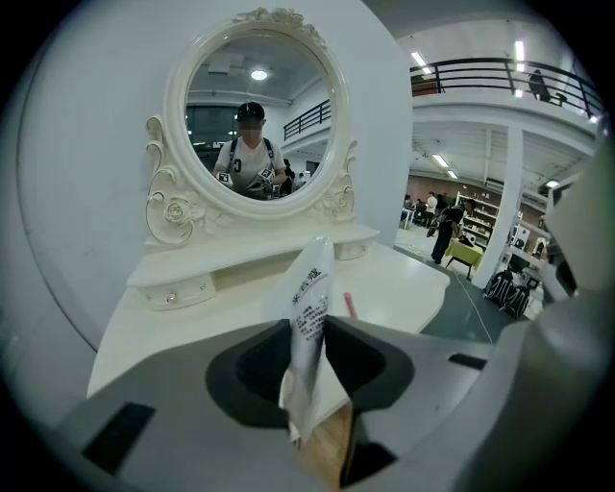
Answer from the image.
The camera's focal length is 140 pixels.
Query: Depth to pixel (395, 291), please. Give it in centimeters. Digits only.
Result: 34.2
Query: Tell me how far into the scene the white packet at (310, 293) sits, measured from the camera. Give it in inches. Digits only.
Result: 4.3
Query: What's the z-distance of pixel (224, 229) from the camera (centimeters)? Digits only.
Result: 35.7
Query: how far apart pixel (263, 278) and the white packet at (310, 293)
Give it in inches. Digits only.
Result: 12.0
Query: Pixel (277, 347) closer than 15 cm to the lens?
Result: Yes
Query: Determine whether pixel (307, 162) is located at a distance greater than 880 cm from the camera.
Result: No
